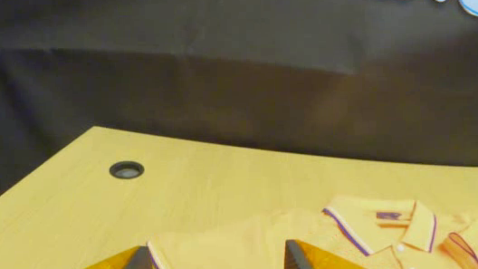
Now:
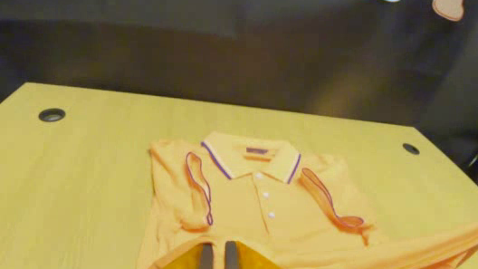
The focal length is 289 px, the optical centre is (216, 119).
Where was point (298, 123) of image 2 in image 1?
[410, 170]
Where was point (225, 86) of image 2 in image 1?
[335, 128]
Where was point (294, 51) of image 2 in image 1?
[408, 89]
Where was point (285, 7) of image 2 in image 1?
[400, 40]
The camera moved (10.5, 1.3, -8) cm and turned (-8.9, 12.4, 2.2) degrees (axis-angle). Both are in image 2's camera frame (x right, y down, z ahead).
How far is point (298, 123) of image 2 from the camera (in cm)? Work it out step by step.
Match in image 1: (410, 170)
Lens distortion: too large to triangulate
Estimated depth ≈ 70.2 cm
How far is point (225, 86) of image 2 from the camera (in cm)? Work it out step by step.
Match in image 1: (335, 128)
Lens distortion: too large to triangulate
Estimated depth ≈ 73.1 cm
